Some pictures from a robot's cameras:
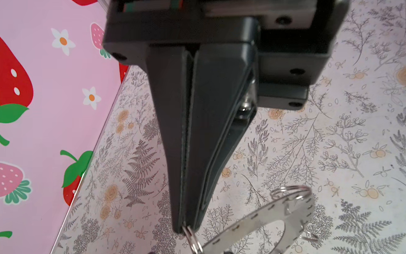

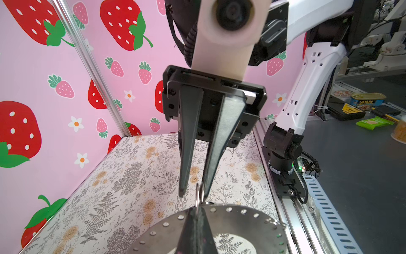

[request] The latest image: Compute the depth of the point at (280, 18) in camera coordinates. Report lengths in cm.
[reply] 20.4 centimetres
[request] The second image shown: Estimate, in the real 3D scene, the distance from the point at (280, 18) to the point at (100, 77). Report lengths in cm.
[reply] 79.8 centimetres
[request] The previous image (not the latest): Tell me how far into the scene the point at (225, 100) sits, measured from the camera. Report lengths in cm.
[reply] 8.1 centimetres
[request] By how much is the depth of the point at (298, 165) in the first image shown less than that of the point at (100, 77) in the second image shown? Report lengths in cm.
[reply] 37.1 centimetres
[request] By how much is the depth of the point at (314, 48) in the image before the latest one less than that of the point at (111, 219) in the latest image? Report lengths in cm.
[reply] 34.7 centimetres
